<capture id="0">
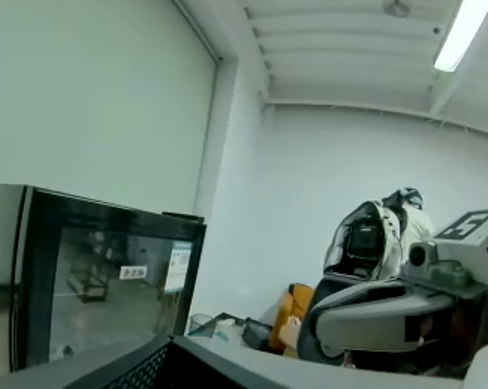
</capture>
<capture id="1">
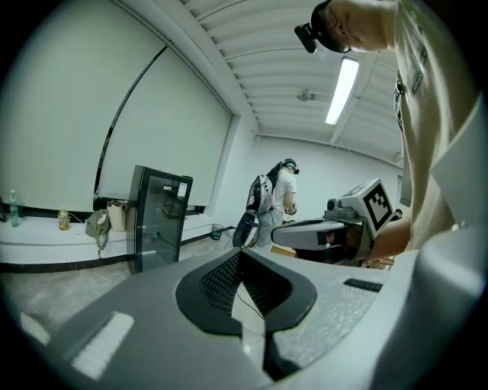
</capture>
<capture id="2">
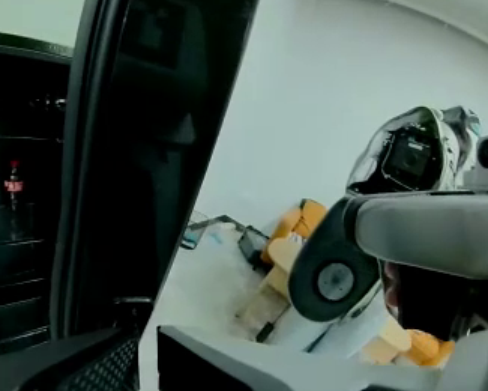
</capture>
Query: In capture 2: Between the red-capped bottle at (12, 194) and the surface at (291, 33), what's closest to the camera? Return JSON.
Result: {"estimate": "red-capped bottle at (12, 194)"}
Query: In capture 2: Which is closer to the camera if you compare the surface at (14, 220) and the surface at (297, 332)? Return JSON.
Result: {"estimate": "surface at (14, 220)"}
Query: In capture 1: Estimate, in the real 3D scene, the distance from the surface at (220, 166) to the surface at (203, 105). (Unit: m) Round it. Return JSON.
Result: {"estimate_m": 1.1}
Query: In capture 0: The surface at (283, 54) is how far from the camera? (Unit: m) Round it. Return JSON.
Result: {"estimate_m": 2.3}
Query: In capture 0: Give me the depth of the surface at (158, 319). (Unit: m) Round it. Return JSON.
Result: {"estimate_m": 0.4}
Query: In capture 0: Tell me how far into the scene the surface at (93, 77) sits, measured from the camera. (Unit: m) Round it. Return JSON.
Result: {"estimate_m": 0.9}
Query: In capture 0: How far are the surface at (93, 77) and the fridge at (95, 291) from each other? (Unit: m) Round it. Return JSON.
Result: {"estimate_m": 1.0}
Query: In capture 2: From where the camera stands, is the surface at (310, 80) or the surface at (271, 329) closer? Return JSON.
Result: {"estimate": "surface at (271, 329)"}
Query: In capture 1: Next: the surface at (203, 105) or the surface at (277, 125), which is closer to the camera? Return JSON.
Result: {"estimate": "surface at (203, 105)"}
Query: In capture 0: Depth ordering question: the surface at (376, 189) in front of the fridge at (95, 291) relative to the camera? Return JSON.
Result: {"estimate": false}
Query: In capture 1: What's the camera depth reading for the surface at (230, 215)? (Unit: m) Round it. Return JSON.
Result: {"estimate_m": 2.7}
